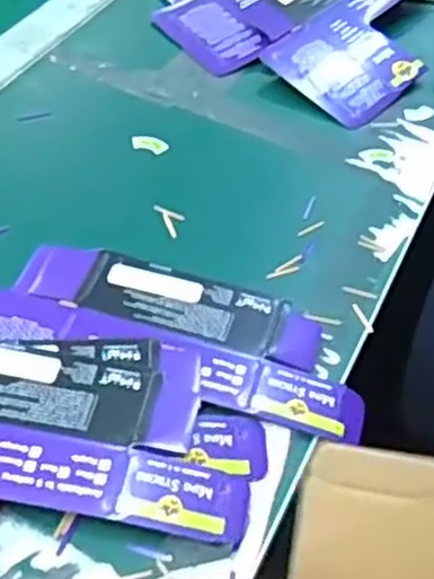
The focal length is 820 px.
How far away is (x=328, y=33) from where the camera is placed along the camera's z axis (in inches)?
23.62

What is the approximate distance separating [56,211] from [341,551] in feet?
0.91

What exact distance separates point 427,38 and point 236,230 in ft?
0.87

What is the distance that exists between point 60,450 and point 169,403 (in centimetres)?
5.4

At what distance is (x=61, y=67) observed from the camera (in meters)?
0.59

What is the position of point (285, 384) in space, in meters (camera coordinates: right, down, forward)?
(0.035, 0.047, 0.422)

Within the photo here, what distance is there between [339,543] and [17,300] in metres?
0.23

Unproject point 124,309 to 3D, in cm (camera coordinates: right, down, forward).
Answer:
(-4.8, 1.0, 44.3)

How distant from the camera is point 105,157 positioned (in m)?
0.53

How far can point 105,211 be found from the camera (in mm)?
496

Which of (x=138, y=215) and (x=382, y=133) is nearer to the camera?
(x=138, y=215)

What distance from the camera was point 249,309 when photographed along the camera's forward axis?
450 mm

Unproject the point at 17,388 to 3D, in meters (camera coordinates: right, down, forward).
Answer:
(-0.093, 0.045, 0.403)

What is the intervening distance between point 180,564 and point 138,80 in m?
0.34

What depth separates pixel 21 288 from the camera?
45.4 cm

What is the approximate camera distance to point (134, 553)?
0.37 meters

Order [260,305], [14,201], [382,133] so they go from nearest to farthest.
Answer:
1. [260,305]
2. [14,201]
3. [382,133]

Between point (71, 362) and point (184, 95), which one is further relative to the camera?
point (184, 95)

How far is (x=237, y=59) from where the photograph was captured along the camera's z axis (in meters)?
0.59

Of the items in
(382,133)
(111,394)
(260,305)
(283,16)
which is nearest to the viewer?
(111,394)

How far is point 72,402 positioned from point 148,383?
0.118 ft

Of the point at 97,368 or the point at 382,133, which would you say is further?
the point at 382,133

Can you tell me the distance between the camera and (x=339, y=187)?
1.720 ft
